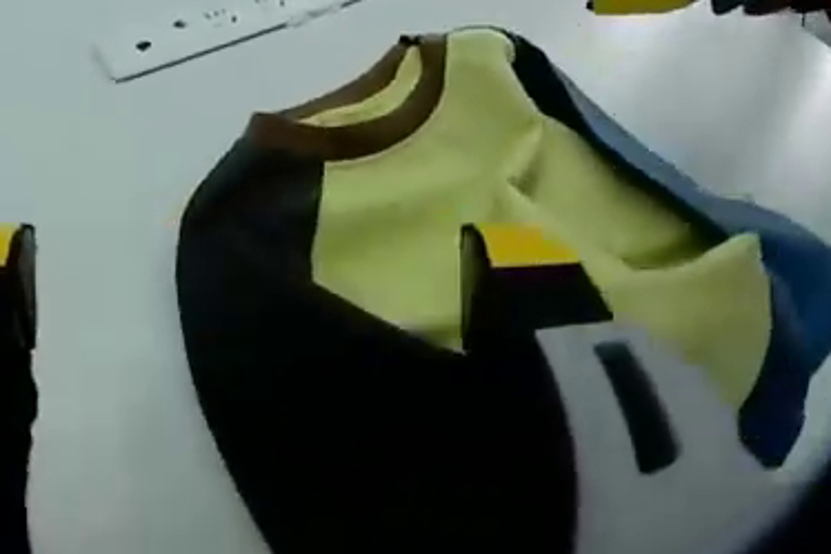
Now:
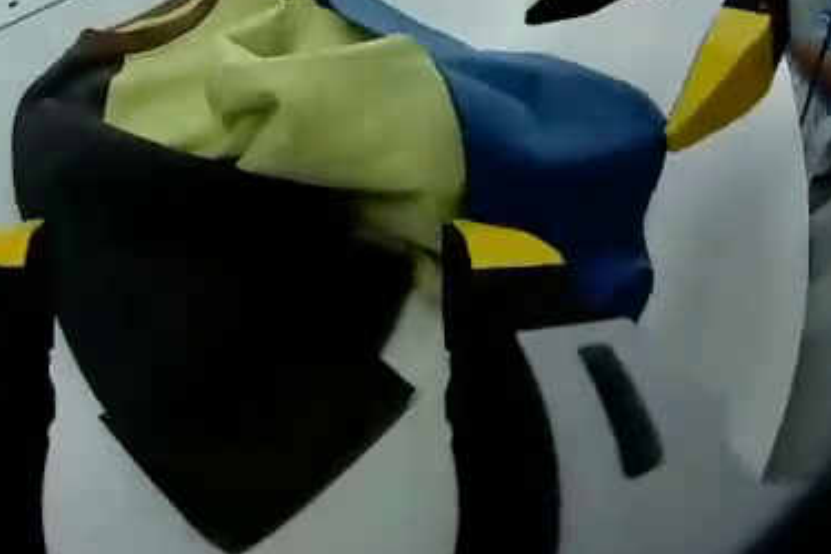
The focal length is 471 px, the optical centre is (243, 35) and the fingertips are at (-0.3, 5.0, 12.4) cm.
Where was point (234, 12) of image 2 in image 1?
[470, 121]
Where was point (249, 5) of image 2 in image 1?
[495, 118]
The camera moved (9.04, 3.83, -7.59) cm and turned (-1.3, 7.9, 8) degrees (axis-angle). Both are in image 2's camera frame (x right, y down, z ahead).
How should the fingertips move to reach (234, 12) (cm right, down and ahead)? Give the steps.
Same point in image 1: (470, 121)
Lens distortion: too large to triangulate
Estimated depth: about 30.6 cm
Right of the camera = (x - centre x) * depth / focal length = (234 - 243) * 30.6 / 471 = -0.6 cm
Down from the camera = (y - centre y) * depth / focal length = (12 - 35) * 30.6 / 471 = -1.5 cm
From the fingertips = (right, down, depth) - fingertips = (-0.6, -1.5, 30.6) - (-0.3, 5.0, 12.4) = (-0.3, -6.5, 18.2) cm
Would closing now pinch that exact spot? no
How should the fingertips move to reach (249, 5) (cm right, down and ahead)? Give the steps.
Same point in image 1: (495, 118)
Lens distortion: too large to triangulate
Estimated depth: about 30.0 cm
Right of the camera = (x - centre x) * depth / focal length = (249 - 243) * 30.0 / 471 = 0.4 cm
Down from the camera = (y - centre y) * depth / focal length = (5 - 35) * 30.0 / 471 = -1.9 cm
From the fingertips = (right, down, depth) - fingertips = (0.4, -1.9, 30.0) - (-0.3, 5.0, 12.4) = (0.7, -6.9, 17.6) cm
Would closing now pinch that exact spot? no
